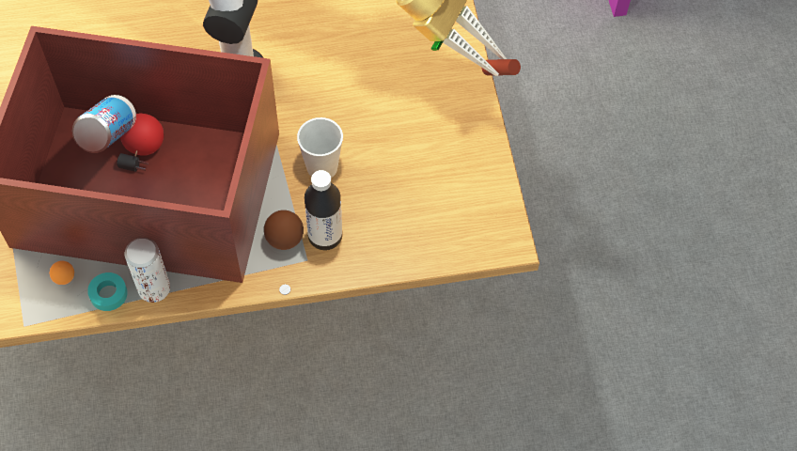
1. Distance between the can at pixel (103,123) and the spot at pixel (196,120) please
(Unit: centimetres) Leave out the unit.
23
2. In this picture, how far from the camera is the cup at pixel (320,143), in centimetres? Leave out the unit.
217
3. What's the camera's distance to the bottle at pixel (323,212), in centimetres? Leave out the unit.
199
4. Checking: how far is the can at pixel (103,123) from my camera right now, in centimetres? Leave out the unit.
201
